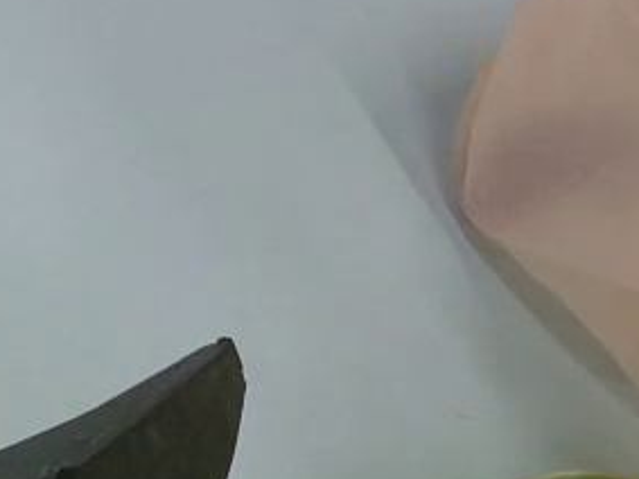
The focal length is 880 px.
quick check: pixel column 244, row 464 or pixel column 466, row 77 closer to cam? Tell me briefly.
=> Pixel column 244, row 464.
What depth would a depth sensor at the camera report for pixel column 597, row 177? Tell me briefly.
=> Close to 0.454 m.
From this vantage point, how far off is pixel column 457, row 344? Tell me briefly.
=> Around 0.493 m.
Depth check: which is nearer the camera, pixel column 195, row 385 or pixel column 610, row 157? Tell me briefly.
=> Pixel column 195, row 385, it seems.
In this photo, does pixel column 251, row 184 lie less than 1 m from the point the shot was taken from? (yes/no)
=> yes
